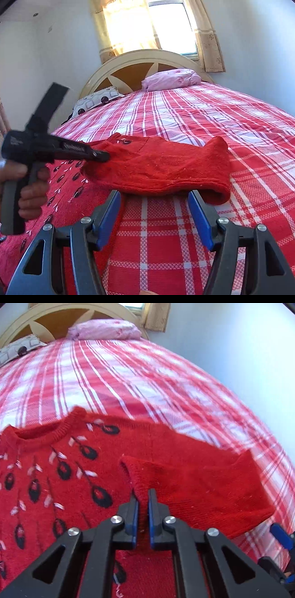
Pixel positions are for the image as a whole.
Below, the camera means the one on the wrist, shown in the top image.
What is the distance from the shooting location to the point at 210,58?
1.322m

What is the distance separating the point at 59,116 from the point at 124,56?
1.398 metres

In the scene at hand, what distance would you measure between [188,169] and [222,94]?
0.703 metres

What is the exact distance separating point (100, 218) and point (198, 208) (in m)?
0.064

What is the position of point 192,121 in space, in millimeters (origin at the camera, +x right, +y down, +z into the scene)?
(135, -79, 405)

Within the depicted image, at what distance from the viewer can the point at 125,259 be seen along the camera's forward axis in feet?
0.352

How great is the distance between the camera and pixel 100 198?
7.42 inches

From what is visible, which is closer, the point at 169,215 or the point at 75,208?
the point at 169,215

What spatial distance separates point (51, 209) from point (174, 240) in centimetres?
22.6

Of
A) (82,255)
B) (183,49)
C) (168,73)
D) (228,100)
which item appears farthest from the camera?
(183,49)

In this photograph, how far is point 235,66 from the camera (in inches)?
54.68

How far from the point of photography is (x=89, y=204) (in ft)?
0.607

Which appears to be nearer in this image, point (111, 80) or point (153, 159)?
point (153, 159)

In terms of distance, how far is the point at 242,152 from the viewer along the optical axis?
0.706ft

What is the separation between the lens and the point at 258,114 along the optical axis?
35.8 centimetres

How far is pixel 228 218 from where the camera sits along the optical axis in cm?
11.7

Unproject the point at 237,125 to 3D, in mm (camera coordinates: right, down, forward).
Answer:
(244, -63, 321)
